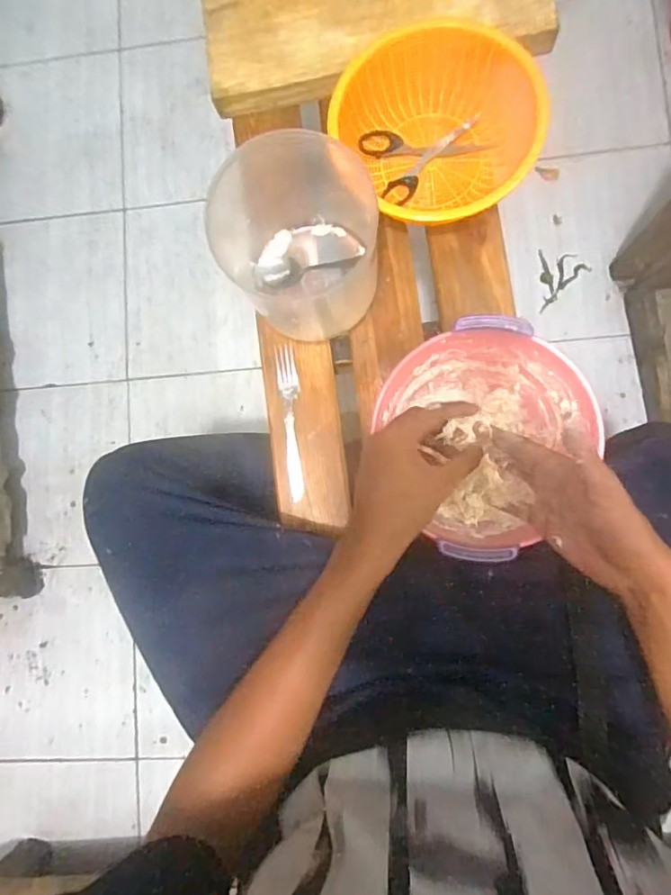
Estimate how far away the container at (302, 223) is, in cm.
55.7
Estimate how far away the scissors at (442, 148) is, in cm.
61.4
